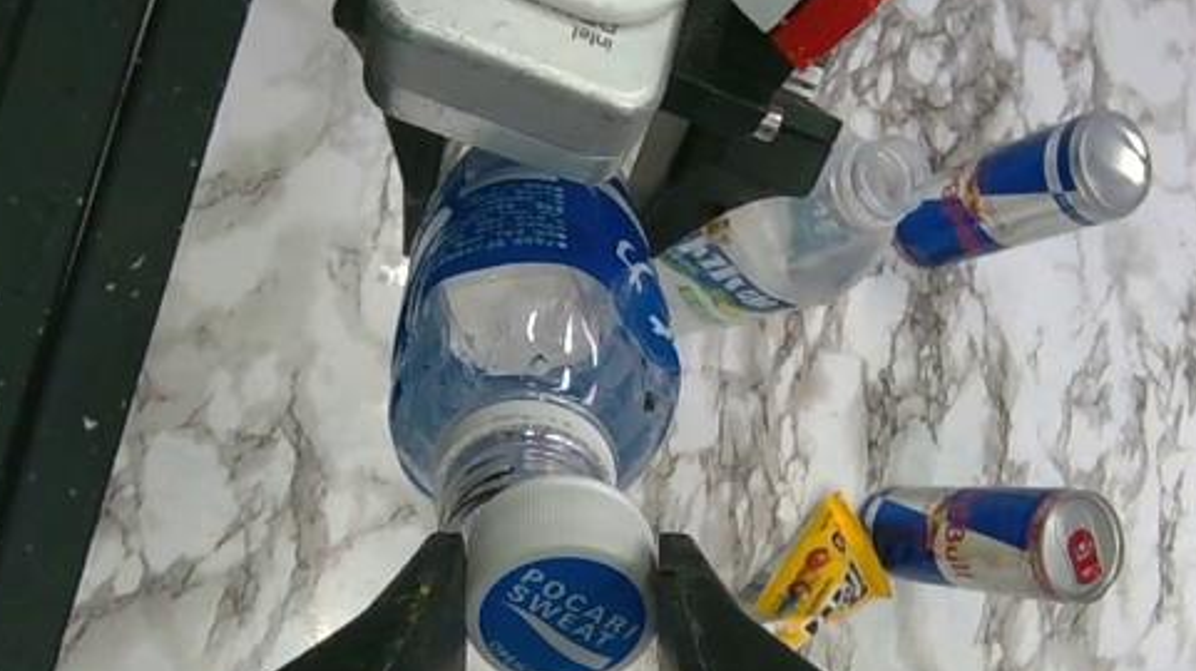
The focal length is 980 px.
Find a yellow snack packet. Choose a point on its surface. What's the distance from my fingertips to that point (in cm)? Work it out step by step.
Where the fingertips would meet: at (565, 559), depth: about 14.9 cm
Yellow snack packet: at (829, 572), depth: about 50.3 cm
Forward = object depth - fingertip depth = 50.3 - 14.9 = 35.4 cm
Right of the fingertips: about 12.1 cm
Down from the fingertips: about 5.4 cm
Total distance = sqrt(forward^2 + right^2 + down^2) = sqrt(35.4^2 + 12.1^2 + 5.4^2) = 37.8 cm
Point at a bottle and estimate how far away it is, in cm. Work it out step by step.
Pixel: (535, 369)
Opposite edges: (390, 405), (662, 435)
Size in pixels = sqrt((662 - 390)^2 + (435 - 405)^2) = 274 px
True size: about 5.1 cm
Depth = focal length * true size / size in pixels = 980 * 5.1 / 274 = 18.2 cm
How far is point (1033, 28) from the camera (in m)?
0.62
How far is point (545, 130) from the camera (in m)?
0.14
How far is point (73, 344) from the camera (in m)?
0.41
